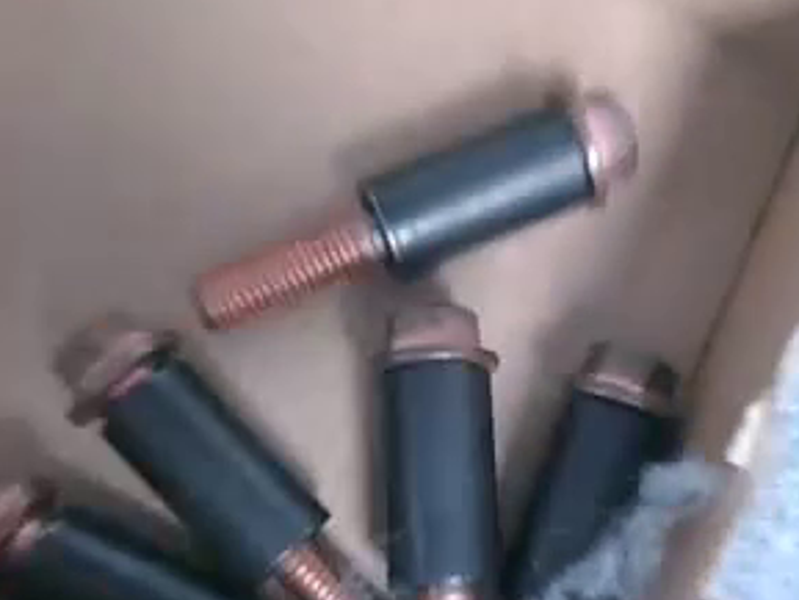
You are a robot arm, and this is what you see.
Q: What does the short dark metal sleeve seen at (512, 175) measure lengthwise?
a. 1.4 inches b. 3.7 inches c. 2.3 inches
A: a
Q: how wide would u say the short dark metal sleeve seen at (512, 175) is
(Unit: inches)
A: 0.6 inches
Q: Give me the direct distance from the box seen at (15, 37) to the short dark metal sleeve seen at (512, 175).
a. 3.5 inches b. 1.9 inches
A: a
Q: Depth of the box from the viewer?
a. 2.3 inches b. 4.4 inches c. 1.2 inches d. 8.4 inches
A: d
